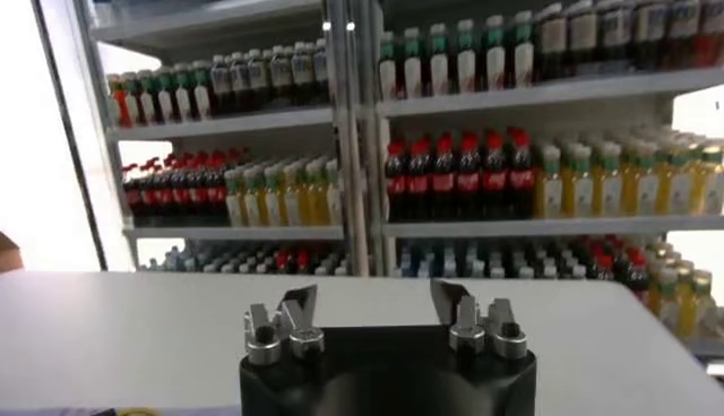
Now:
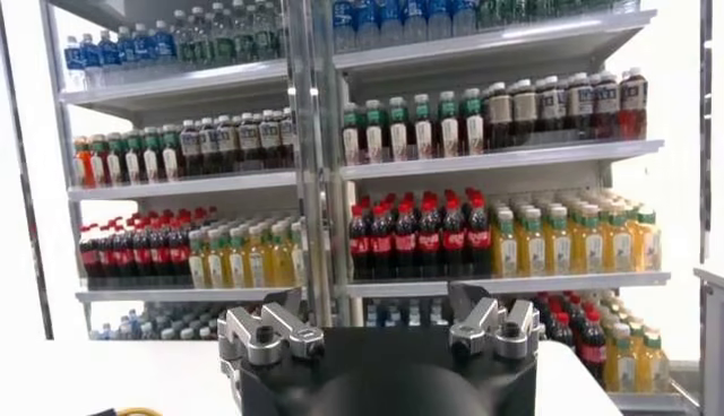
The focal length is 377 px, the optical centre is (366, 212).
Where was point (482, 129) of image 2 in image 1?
[532, 59]
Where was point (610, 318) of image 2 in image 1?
[655, 263]
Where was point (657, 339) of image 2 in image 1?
[707, 284]
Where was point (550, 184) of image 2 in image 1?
[604, 120]
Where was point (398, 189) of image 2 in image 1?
[437, 126]
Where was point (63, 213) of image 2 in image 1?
[103, 153]
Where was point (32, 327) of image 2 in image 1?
[87, 260]
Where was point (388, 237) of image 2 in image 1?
[425, 177]
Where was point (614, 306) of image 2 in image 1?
[661, 252]
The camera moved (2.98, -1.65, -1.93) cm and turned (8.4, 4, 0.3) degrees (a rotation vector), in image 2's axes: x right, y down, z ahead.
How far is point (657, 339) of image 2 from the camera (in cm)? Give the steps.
Match in image 1: (707, 284)
Lens distortion: small
With the camera's turn undone = (707, 284) rotated by (-8.4, -4, -0.3) degrees = (674, 336)
Shift in x = 674 - 657 = 17 px
Pixels from centre = 674 - 366 = 308 px
Depth = (focal length * move right - pixels from centre * move ahead) / shift = (377 * 2.98 - 308 * (-1.93)) / 17 = (1123.46 - (-594.44)) / 17 = 1717.9 / 17 = 101.1 cm
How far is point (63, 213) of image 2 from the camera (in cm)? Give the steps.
Match in image 1: (103, 153)
Lens distortion: small
With the camera's turn undone = (103, 153) rotated by (-8.4, -4, -0.3) degrees = (65, 209)
Shift in y = 209 - 213 = -4 px, too small to triangulate
Depth: about 205.1 cm
